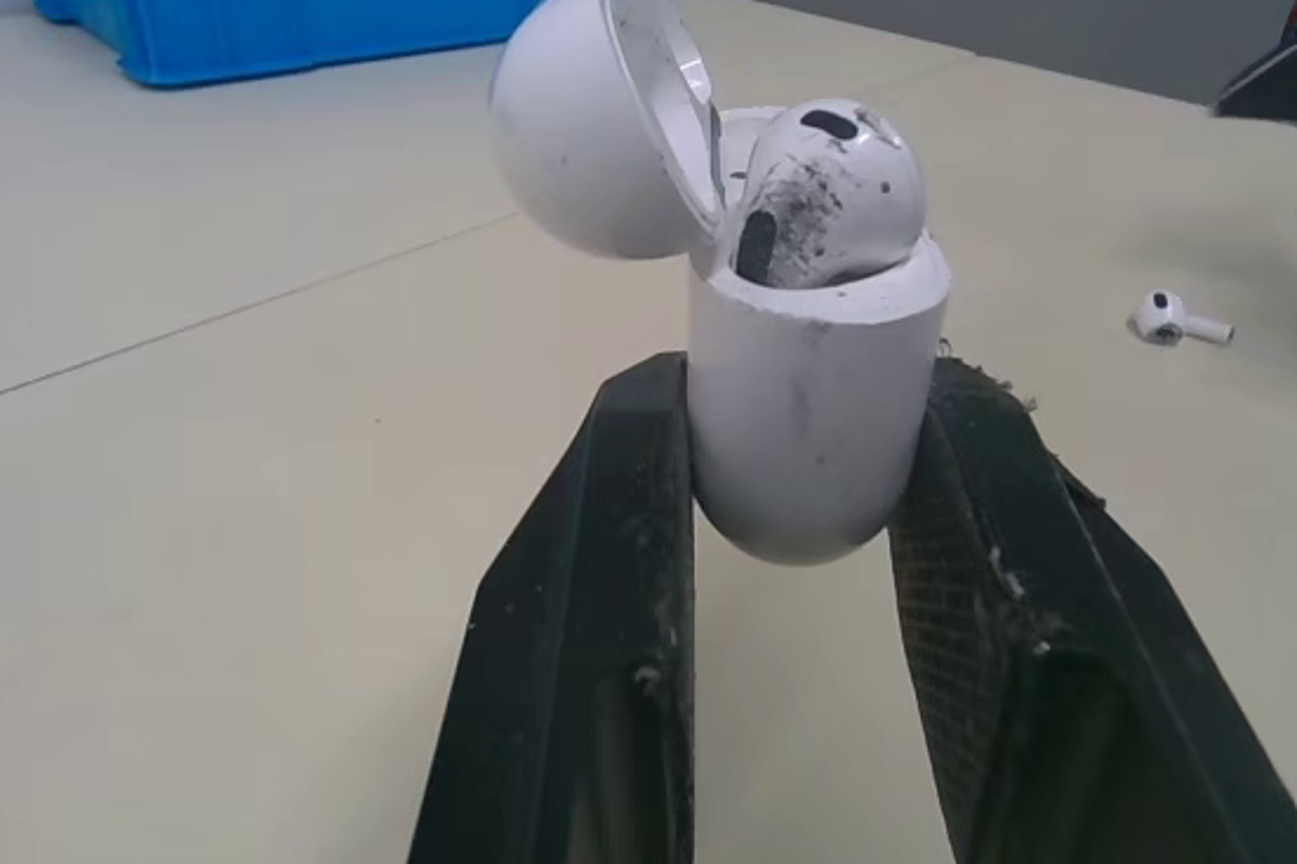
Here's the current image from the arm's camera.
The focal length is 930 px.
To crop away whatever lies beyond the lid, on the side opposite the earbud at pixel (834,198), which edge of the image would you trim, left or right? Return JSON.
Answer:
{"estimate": "left"}
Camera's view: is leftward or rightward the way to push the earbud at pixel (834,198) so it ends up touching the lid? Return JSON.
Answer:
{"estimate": "leftward"}
